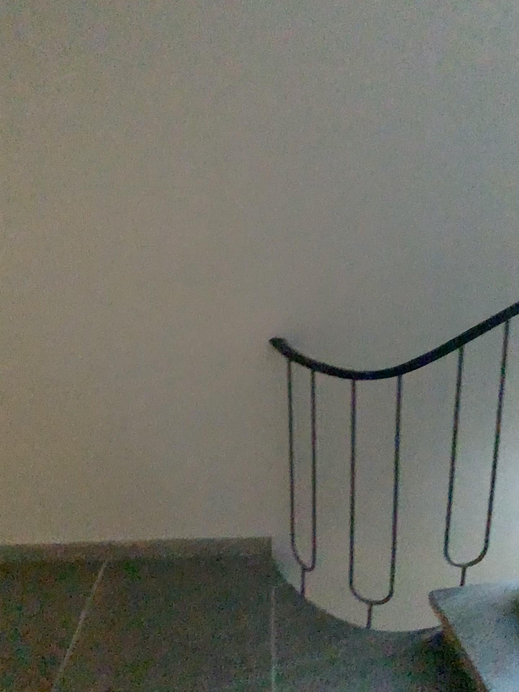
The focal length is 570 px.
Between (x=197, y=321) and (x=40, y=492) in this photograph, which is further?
(x=40, y=492)

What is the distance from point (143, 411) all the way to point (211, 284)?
558 millimetres

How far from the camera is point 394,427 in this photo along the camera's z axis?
2.20 meters

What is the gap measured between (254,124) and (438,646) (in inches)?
71.2

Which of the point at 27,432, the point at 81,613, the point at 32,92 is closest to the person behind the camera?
the point at 32,92

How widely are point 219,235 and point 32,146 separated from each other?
679 mm

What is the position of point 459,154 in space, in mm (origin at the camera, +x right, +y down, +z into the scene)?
(667, -611, 1906)

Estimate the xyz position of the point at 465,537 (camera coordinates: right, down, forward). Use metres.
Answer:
(0.83, 0.80, 2.31)

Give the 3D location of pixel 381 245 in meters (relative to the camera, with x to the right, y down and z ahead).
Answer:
(0.43, -0.32, 2.00)

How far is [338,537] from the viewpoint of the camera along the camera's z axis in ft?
7.70

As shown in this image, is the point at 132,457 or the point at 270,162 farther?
the point at 132,457

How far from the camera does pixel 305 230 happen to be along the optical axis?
6.51ft

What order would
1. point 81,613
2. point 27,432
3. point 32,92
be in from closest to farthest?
point 32,92, point 81,613, point 27,432

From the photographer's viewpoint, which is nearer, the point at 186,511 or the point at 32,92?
the point at 32,92

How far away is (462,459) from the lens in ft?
7.25

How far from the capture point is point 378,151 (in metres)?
1.91

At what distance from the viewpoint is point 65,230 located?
198 cm

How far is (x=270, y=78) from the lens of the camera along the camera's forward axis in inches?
72.5

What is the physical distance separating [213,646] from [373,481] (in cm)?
85

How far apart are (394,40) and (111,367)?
1467mm

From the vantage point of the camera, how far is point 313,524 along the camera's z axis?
229 cm

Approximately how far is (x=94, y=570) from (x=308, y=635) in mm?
875

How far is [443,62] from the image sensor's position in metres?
1.83
